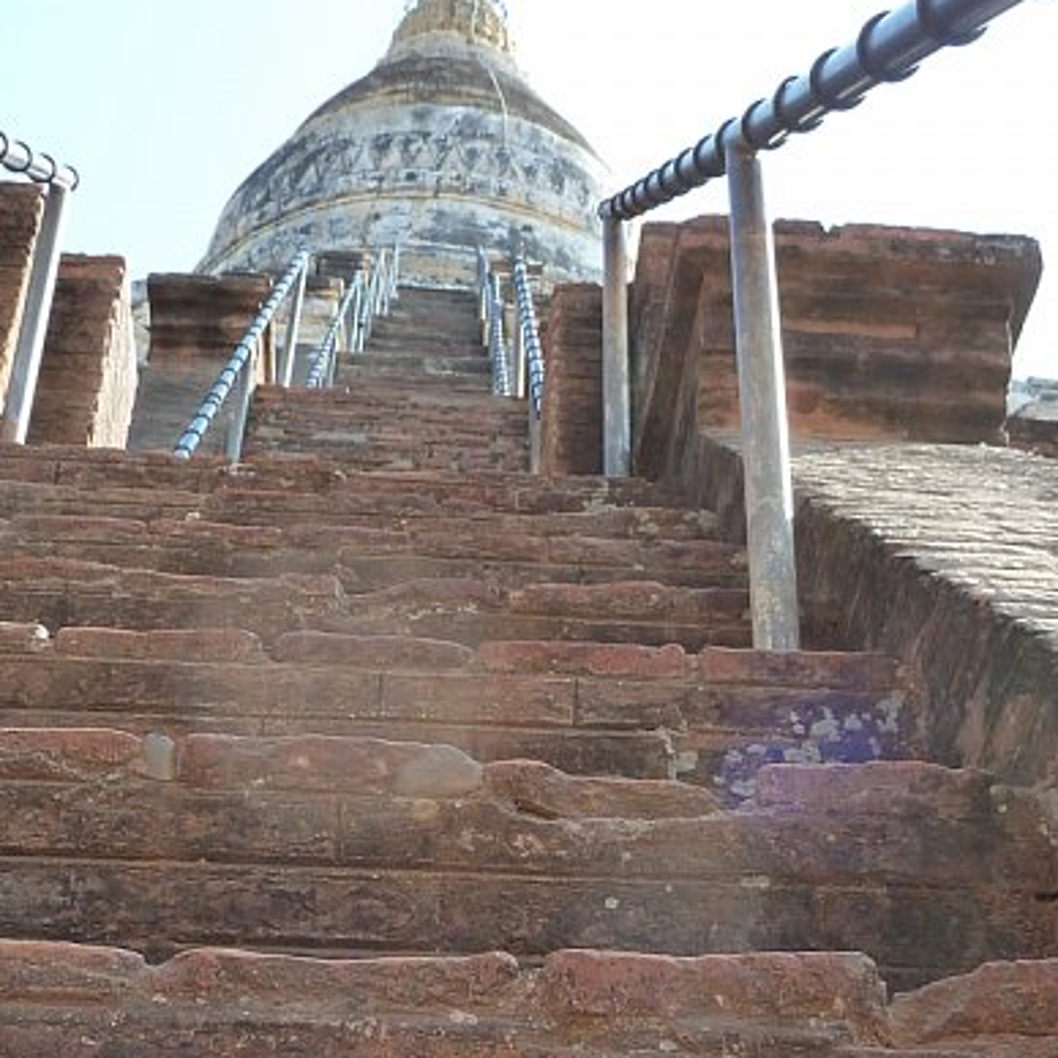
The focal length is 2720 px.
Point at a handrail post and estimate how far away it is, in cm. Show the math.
Location: (762, 407)
Edges: (740, 140), (778, 647)
Size in pixels = √((778 − 740)² + (647 − 140)²) = 508 px
Real size ≈ 73.3 cm
Depth = focal length × real size / size in pixels = 2720 × 73.3 / 508 = 392.5 cm
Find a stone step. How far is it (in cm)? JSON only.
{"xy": [192, 593], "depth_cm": 376.2}
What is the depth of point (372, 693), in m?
3.298
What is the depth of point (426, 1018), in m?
2.464
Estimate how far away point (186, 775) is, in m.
2.875
